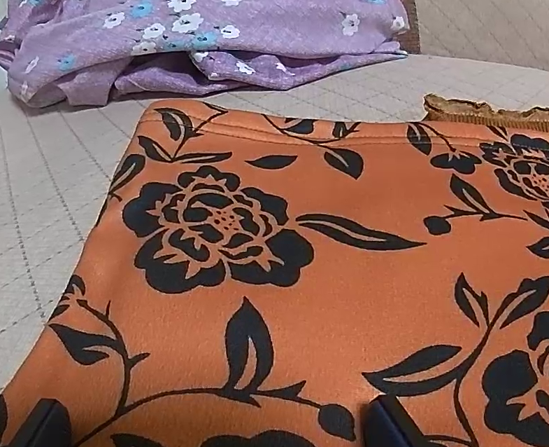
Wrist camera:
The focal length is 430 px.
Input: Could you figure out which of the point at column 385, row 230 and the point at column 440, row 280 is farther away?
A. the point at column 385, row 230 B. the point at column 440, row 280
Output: A. the point at column 385, row 230
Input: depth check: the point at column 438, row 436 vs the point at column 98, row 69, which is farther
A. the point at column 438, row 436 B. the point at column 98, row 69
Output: B. the point at column 98, row 69
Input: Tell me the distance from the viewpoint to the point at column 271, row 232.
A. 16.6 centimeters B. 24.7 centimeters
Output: A. 16.6 centimeters
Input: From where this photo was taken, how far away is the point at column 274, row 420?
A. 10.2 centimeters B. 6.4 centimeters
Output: A. 10.2 centimeters
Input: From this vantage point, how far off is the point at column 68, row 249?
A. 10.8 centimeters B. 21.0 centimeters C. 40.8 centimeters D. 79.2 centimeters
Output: B. 21.0 centimeters
